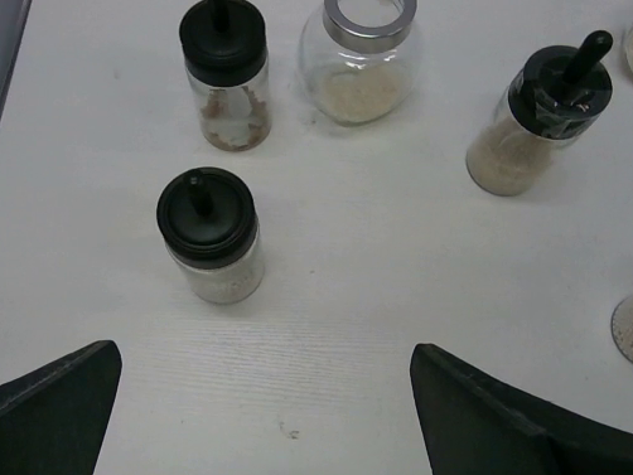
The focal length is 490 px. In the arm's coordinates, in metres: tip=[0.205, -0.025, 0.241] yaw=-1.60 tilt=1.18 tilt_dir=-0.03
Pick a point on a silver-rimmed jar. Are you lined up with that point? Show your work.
Silver-rimmed jar: pixel (360, 42)
Where the gripper would land, going straight down: (274, 410)
Gap right in the picture ~ 0.061 m
Gap up in the picture ~ 0.251 m
Picture right, in the arm's axes = (cos(yaw), sin(yaw)) = (cos(-1.60), sin(-1.60)) = (-0.029, -1.000)
Picture up, in the arm's axes = (-sin(yaw), cos(yaw)) = (1.000, -0.029)
Move = gap right * picture right + gap up * picture up = 0.061 * (-0.029, -1.000) + 0.251 * (1.000, -0.029) = (0.249, -0.068) m
Target = tip + move = (0.205, -0.025) + (0.249, -0.068) = (0.454, -0.093) m
Distance to move = sqrt(0.249**2 + (-0.068)**2) = 0.258 m
Lined up (within 0.02 m)? 0.258 >= 0.02, so no
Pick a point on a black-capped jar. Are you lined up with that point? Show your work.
Black-capped jar: pixel (206, 208)
Where the gripper would land, going straight down: (274, 410)
Gap right in the picture ~ -0.040 m
Gap up in the picture ~ 0.107 m
Picture right, in the arm's axes = (cos(yaw), sin(yaw)) = (cos(-1.60), sin(-1.60)) = (-0.029, -1.000)
Picture up, in the arm's axes = (-sin(yaw), cos(yaw)) = (1.000, -0.029)
Move = gap right * picture right + gap up * picture up = -0.040 * (-0.029, -1.000) + 0.107 * (1.000, -0.029) = (0.108, 0.037) m
Target = tip + move = (0.205, -0.025) + (0.108, 0.037) = (0.313, 0.012) m
Distance to move = sqrt(0.108**2 + 0.037**2) = 0.114 m
Lined up (within 0.02 m)? 0.114 >= 0.02, so no
